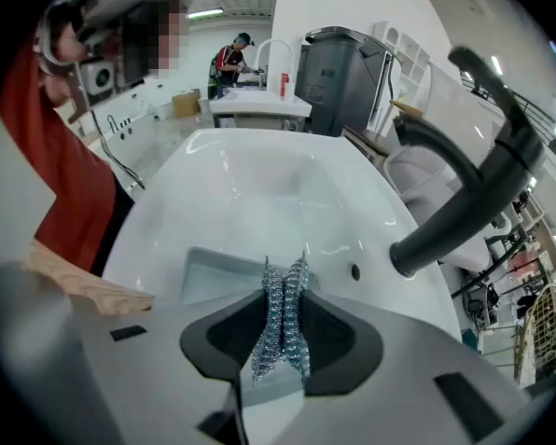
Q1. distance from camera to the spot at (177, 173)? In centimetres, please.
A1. approx. 19.7 cm

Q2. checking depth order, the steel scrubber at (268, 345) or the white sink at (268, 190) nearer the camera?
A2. the steel scrubber

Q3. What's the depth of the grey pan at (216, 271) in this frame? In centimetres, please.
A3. approx. 17.1 cm

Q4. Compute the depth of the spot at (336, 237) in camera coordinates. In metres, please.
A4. approx. 0.194 m

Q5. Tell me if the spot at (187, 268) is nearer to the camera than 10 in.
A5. yes

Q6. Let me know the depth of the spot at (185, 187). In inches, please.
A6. approx. 7.6 in

